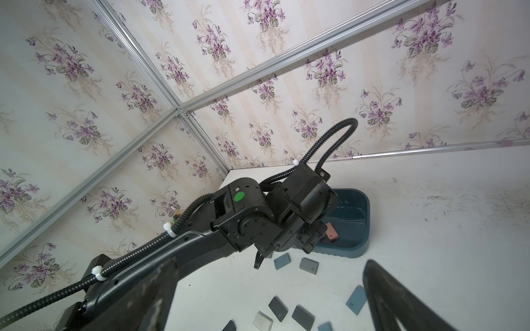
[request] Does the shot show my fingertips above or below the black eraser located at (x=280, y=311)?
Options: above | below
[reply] above
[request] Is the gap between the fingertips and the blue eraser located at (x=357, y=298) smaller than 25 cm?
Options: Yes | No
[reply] No
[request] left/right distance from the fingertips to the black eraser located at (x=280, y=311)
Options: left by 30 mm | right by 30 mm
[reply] right by 30 mm
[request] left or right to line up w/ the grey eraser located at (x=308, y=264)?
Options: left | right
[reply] right
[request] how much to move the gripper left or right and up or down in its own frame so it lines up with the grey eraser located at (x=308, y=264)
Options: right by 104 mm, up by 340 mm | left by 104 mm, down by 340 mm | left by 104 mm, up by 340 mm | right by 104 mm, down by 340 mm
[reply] right by 104 mm, down by 340 mm
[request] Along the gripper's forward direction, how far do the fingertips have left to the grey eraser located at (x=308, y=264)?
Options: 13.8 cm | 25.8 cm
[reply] 25.8 cm
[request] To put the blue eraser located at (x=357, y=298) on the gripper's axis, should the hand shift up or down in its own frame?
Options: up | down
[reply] down
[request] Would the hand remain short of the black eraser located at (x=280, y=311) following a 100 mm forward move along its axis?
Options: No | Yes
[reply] Yes
